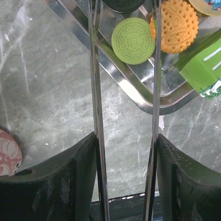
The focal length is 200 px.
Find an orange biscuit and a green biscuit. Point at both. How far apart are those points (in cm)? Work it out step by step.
Orange biscuit: pixel (180, 25), depth ≈ 18.6 cm
Green biscuit: pixel (133, 40), depth ≈ 19.5 cm
Gap in the image plane ≈ 4.6 cm
Depth gap = 19.5 - 18.6 = 0.9 cm
Total distance = √(gap in the image plane² + depth gap²) = √(4.6² + 0.9²) = 4.7 cm
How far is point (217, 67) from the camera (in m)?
0.177
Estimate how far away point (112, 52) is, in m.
0.206
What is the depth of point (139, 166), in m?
0.279
